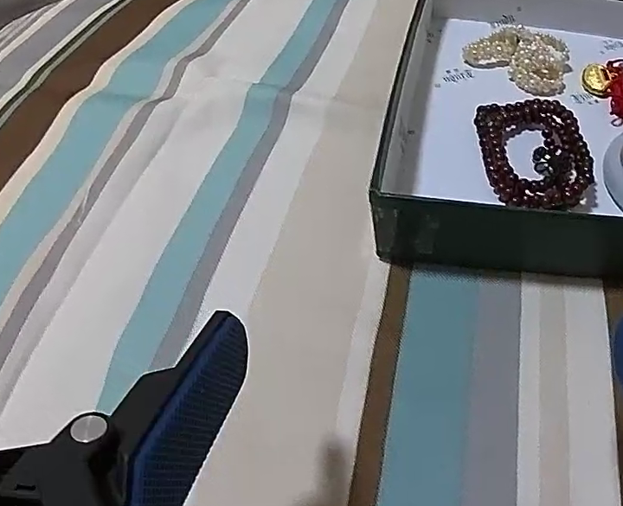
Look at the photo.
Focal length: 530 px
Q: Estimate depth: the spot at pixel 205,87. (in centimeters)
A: Depth: 28.6 cm.
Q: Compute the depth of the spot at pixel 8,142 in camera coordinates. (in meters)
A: I'd say 0.286 m.
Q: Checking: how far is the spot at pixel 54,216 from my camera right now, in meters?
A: That's 0.237 m.
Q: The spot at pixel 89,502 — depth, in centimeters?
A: Its depth is about 6.5 cm.
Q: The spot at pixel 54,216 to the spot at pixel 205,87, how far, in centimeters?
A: Roughly 11.1 cm.
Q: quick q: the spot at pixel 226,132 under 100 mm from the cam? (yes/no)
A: no
